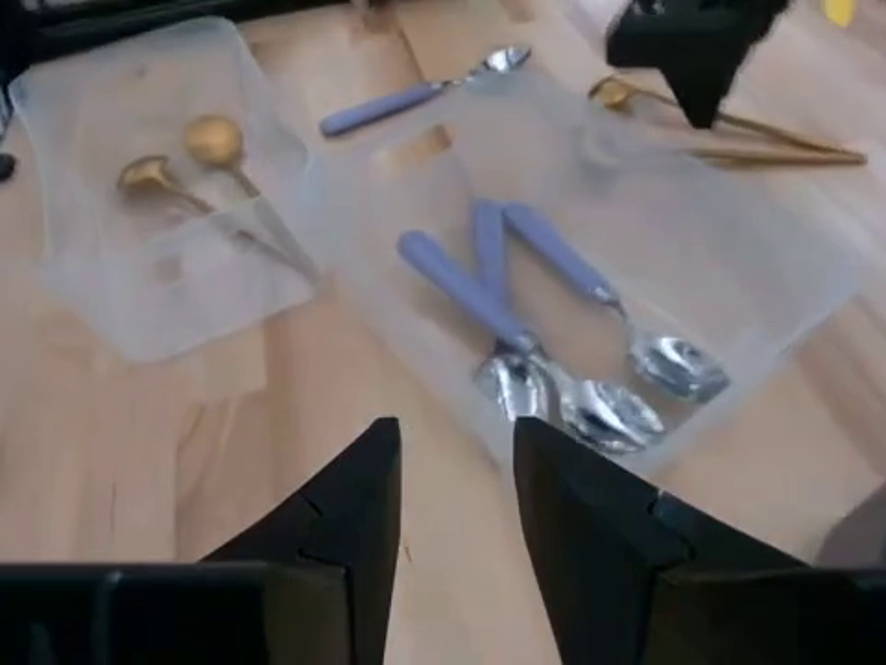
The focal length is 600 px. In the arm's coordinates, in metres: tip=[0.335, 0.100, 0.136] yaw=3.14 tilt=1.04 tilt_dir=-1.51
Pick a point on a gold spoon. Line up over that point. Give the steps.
Gold spoon: pixel (215, 139)
Spot straight below the gripper: (483, 636)
Gap right in the image ~ -0.161 m
Gap up in the image ~ 0.310 m
Image right, in the arm's axes = (cos(yaw), sin(yaw)) = (cos(3.14), sin(3.14)) = (-1.000, 0.002)
Image up, in the arm's axes = (-sin(yaw), cos(yaw)) = (-0.002, -1.000)
Move = gap right * image right + gap up * image up = -0.161 * (-1.000, 0.002) + 0.310 * (-0.002, -1.000) = (0.160, -0.310) m
New position = tip + move = (0.335, 0.100) + (0.160, -0.310) = (0.495, -0.210) m
Distance to move = sqrt(0.160**2 + (-0.310)**2) = 0.349 m
Lined up to begin with (within 0.02 m)? 0.349 >= 0.02, so no
